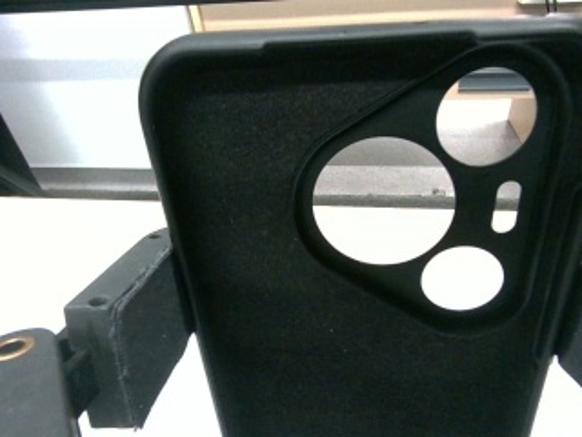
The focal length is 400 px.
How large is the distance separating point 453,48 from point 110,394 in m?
0.08

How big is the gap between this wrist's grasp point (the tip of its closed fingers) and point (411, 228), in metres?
0.22

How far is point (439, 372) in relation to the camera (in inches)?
3.24

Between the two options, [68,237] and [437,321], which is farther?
[68,237]

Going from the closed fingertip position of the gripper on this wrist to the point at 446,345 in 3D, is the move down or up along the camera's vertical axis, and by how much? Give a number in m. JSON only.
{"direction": "down", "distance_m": 0.020}

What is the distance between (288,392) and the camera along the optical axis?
9.0cm

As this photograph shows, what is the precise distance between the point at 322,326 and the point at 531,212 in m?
0.05

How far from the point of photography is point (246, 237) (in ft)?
0.25

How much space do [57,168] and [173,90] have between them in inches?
72.49

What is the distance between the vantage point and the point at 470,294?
0.24m

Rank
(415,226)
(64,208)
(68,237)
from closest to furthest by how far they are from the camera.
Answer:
(415,226) → (68,237) → (64,208)

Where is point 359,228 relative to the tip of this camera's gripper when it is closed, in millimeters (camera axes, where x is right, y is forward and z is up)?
(38, 212, -2)

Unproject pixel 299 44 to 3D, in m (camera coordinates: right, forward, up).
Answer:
(0.001, 0.061, 0.027)

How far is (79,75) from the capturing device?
137.4 centimetres

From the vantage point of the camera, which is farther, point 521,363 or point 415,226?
point 415,226

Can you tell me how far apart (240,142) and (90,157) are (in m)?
1.72

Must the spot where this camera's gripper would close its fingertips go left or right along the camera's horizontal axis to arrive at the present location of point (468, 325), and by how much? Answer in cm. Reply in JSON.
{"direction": "right", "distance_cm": 1.8}

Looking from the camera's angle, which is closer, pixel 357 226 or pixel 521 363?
pixel 521 363

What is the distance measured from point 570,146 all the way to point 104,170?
1757 mm

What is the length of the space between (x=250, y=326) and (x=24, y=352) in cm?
3.8

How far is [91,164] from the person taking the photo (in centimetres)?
161.7

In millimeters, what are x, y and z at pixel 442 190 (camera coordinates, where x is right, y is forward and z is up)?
(548, 1382, 102)

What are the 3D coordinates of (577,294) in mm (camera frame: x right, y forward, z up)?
(56, 73, -15)

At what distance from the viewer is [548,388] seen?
18.8cm

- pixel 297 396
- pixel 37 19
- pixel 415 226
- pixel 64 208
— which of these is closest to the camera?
pixel 297 396

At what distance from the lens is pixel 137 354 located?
0.07 meters

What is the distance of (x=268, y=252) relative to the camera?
3.03 inches
